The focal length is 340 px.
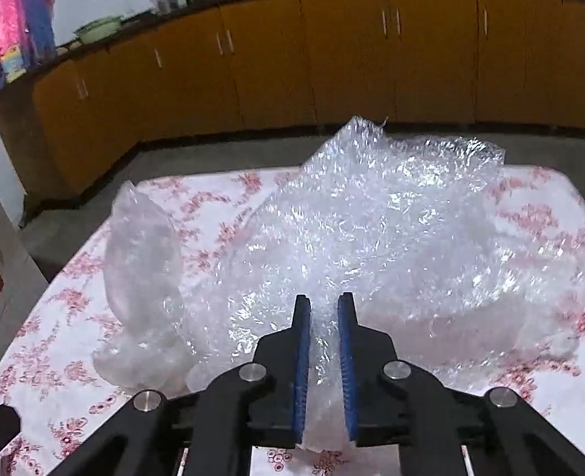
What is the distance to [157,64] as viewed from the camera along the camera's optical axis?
1522 mm

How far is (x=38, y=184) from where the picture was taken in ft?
5.041

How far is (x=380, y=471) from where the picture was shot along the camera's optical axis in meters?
0.143

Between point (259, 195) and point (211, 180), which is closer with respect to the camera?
point (259, 195)

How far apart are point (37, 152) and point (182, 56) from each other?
2.982ft

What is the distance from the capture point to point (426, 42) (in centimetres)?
118.7

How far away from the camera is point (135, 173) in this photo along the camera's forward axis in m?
1.733

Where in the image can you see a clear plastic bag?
(142, 247)

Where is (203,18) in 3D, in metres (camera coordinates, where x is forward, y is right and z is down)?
(1.327, -0.443, -1.009)

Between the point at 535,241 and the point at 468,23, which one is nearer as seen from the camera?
the point at 535,241

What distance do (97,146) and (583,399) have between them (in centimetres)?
199.0

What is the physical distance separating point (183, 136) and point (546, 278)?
1870 mm

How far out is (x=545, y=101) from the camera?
1.172 metres

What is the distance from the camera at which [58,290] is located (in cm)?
30.4

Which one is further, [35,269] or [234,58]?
[234,58]

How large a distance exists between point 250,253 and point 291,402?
0.102 metres

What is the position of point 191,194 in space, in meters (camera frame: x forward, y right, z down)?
(0.397, -0.121, -0.050)

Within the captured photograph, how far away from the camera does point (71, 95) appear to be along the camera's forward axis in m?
1.353
